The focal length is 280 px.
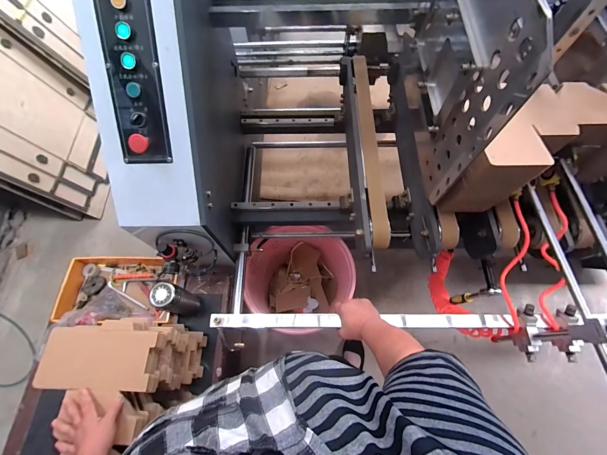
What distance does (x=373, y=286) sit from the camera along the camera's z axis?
1398mm

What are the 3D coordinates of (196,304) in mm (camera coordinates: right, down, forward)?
(-338, 242, 891)

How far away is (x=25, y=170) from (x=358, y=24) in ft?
6.654

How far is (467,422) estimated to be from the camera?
0.716ft

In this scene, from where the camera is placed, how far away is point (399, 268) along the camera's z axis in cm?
139.0

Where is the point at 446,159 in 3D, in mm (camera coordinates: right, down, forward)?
(321, -153, 632)

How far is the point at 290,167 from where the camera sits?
169.9 centimetres

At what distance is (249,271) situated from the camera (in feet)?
3.667

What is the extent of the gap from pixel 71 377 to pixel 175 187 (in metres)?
0.468

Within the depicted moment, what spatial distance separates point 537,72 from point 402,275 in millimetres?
1120

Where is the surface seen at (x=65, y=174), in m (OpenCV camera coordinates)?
(-1.561, -0.346, 1.844)

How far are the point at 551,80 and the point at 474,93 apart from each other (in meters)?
0.445

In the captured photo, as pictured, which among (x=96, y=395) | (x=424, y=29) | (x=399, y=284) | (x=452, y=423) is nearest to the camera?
(x=452, y=423)

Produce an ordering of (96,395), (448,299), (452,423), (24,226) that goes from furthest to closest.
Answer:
1. (24,226)
2. (448,299)
3. (96,395)
4. (452,423)

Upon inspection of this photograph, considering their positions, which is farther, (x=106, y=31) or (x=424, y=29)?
(x=424, y=29)

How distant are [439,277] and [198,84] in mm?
1118

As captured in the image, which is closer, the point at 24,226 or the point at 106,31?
the point at 106,31

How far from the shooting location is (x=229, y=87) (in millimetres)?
953

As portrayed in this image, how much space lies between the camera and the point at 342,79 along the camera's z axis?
39.66 inches

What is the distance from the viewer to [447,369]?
30.6cm

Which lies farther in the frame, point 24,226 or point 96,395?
point 24,226

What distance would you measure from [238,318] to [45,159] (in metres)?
1.984

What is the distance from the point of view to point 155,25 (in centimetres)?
59.7
